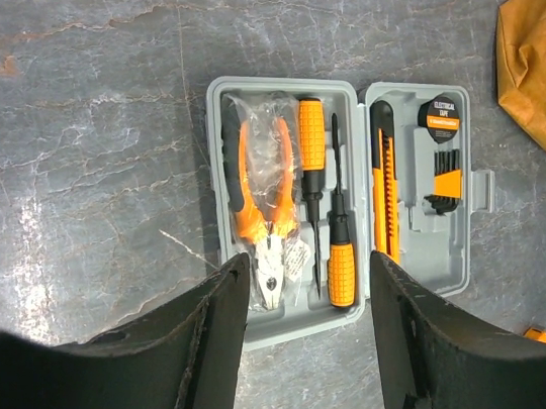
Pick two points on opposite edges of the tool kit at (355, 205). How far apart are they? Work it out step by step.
Real size: about 18.5 cm
Edge pixels: (341, 81), (366, 298)
Size in pixels = sqrt((366 - 341)^2 + (298 - 81)^2) = 218 px
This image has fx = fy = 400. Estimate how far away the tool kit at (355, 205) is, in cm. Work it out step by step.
Depth = focal length * real size / size in pixels = 400 * 18.5 / 218 = 33.9 cm
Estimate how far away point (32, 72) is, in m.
0.240
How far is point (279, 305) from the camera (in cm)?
32.6
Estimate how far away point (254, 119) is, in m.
0.281
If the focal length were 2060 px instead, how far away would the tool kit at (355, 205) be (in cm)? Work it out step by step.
Depth = focal length * real size / size in pixels = 2060 * 18.5 / 218 = 174.8 cm
